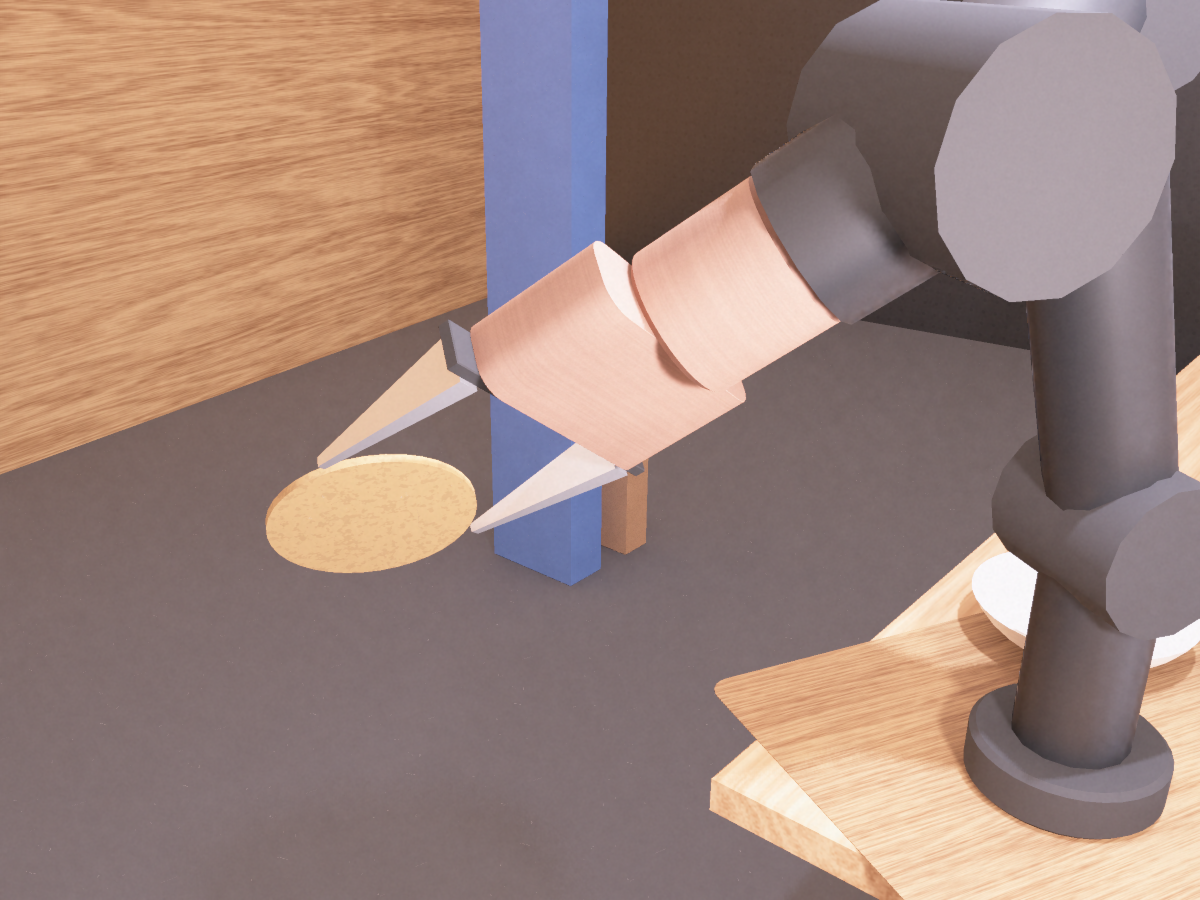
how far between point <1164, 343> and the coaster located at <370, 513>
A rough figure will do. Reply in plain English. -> Roughly 0.4 m.
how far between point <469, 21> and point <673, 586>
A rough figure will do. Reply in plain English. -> They're about 2.4 m apart.
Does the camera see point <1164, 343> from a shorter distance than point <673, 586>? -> yes
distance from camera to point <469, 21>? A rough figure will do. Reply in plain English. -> About 4.0 m from the camera.
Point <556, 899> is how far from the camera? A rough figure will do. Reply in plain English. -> It's about 1.6 m away.
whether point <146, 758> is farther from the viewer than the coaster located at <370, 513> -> yes
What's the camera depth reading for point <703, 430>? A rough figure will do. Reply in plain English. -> Close to 3.2 m.
